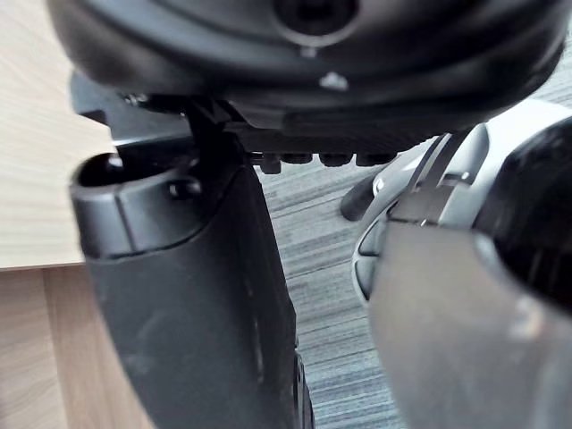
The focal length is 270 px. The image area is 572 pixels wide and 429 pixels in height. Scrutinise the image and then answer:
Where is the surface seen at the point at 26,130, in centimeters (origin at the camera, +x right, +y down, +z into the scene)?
(-32.7, -11.1, 32.6)

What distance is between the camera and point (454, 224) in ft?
0.311

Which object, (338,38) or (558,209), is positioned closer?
(338,38)

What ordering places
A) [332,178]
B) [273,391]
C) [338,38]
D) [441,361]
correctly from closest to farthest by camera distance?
[338,38], [273,391], [441,361], [332,178]

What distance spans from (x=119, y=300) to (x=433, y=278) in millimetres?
91

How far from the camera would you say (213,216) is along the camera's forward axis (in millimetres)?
49

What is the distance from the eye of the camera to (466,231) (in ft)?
0.295

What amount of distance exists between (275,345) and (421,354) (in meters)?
0.057

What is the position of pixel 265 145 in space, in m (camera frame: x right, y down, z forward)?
(-0.007, -0.021, 0.076)

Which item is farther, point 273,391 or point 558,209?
point 558,209

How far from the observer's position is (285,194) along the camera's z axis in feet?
2.059

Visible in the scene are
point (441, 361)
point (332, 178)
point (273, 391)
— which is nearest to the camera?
point (273, 391)

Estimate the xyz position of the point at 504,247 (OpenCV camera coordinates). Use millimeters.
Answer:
(63, 8, 79)

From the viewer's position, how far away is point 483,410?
0.242 ft

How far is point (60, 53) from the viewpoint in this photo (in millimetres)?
411

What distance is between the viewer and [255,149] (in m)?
0.083

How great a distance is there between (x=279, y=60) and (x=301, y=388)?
0.090 m

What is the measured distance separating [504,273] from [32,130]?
1.585 feet

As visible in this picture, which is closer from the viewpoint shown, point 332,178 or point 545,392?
point 545,392

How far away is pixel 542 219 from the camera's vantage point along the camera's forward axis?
0.241 feet

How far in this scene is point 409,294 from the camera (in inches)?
3.91

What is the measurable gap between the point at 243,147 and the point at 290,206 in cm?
54.9

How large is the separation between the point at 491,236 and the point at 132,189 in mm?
96
